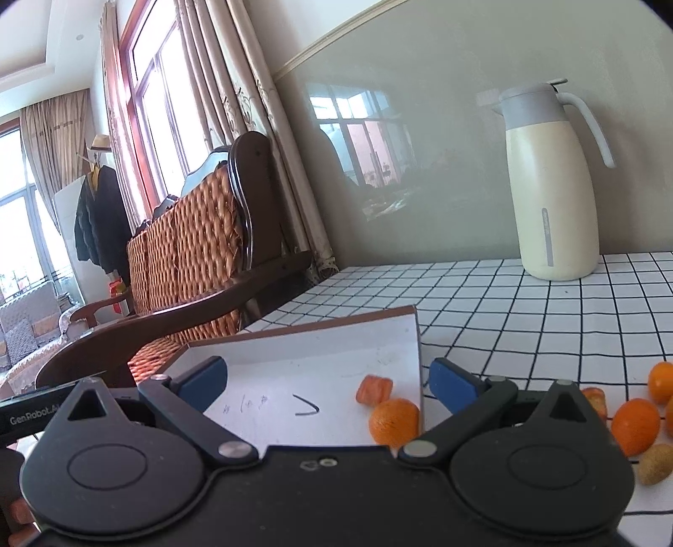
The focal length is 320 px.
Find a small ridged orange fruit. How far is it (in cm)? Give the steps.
Pixel: (374, 389)
Endpoints: (370, 408), (377, 376)
Size in pixels = √((377 - 370)² + (408 - 376)²) = 33 px
Physical size ≈ 2.8 cm
Depth = focal length · physical size / size in pixels = 320 · 2.8 / 33 = 27.2 cm
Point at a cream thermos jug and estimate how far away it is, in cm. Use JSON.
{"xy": [551, 189], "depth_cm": 31.6}
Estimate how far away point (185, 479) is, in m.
0.04
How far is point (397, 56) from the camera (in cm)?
49.3
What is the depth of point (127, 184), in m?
1.66
